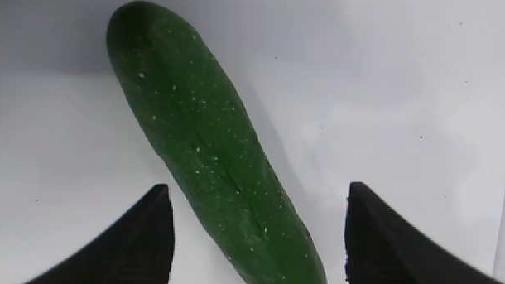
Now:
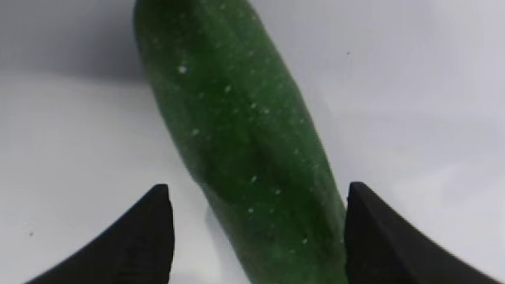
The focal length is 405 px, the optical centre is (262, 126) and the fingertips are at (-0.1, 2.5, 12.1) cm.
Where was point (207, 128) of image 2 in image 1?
[161, 115]
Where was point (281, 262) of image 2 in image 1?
[221, 208]
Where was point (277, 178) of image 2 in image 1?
[215, 149]
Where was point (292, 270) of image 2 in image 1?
[230, 213]
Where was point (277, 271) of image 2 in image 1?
[220, 215]
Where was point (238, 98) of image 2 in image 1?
[182, 93]
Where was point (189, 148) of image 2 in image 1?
[151, 130]
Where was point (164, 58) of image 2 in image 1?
[128, 67]
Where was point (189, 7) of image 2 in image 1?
[144, 32]
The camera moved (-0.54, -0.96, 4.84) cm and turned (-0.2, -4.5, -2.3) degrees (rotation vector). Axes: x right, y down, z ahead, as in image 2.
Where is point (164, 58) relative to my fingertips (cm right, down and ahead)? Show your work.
Same point in image 1: (128, 67)
Lens distortion: small
Without the rotation = (128, 67) rotated by (0.2, 4.5, 2.3) degrees = (165, 62)
Disparity in y = 62 - 58 = 4 px, too small to triangulate
Depth ≈ 11.3 cm
Right of the camera = (x - centre x) * depth / focal length = (164 - 262) * 11.3 / 405 = -2.7 cm
Down from the camera = (y - centre y) * depth / focal length = (58 - 126) * 11.3 / 405 = -1.9 cm
From the fingertips = (right, down, depth) - fingertips = (-2.7, -1.9, 11.3) - (-0.1, 2.5, 12.1) = (-2.6, -4.4, -0.8) cm
Between the fingers? no
